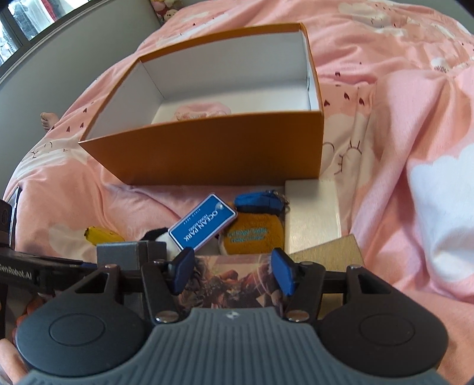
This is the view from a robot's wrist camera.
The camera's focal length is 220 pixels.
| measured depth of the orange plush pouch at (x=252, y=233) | 19.8 cm |
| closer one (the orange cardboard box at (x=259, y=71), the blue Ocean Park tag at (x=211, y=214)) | The blue Ocean Park tag |
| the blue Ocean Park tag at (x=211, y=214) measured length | 5.9 cm |
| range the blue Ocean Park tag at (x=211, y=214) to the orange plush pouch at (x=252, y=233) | 4.2 cm |
